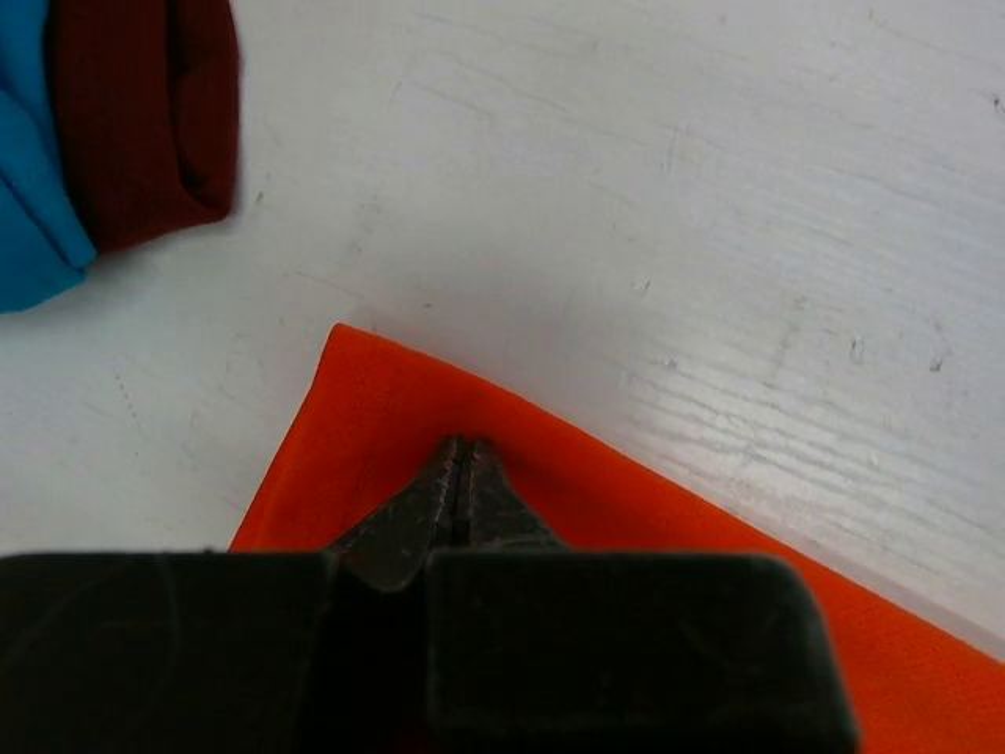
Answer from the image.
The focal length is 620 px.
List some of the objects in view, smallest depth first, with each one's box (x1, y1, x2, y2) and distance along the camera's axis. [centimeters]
1. dark red cloth: [47, 0, 239, 253]; 14.5 cm
2. orange cloth: [232, 327, 1005, 754]; 16.0 cm

